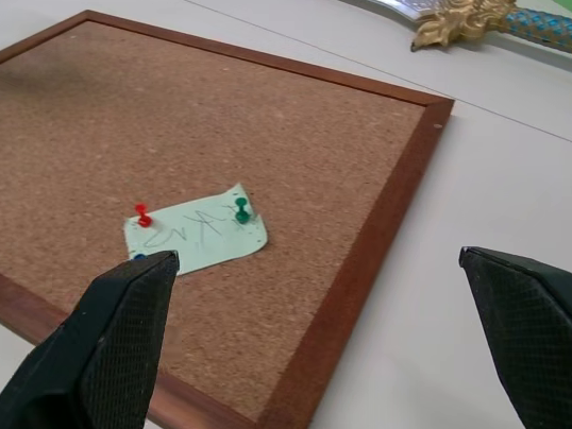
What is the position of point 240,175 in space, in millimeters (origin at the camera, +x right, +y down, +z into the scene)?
(-29, -25, 270)

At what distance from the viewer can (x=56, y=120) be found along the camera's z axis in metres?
0.313

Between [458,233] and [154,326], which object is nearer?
[154,326]

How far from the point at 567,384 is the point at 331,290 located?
14.4 cm

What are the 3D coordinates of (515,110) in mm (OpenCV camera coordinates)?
(183, -83, 336)

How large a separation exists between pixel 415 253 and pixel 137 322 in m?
0.187

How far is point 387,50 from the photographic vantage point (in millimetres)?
406

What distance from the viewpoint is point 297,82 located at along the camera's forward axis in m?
0.349

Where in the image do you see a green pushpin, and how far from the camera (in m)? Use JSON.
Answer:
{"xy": [242, 213], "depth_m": 0.239}

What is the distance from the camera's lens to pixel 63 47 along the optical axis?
1.310ft

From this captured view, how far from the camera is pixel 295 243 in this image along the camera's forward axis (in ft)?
0.756

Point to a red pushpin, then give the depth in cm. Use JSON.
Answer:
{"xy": [143, 215], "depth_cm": 23.7}

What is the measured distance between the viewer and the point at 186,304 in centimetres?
20.4

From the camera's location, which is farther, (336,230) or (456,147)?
(456,147)

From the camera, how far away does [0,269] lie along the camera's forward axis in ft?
0.717

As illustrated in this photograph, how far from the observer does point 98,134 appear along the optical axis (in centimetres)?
30.0

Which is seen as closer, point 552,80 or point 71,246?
point 71,246

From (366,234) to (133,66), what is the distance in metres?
0.268

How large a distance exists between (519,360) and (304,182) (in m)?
0.194
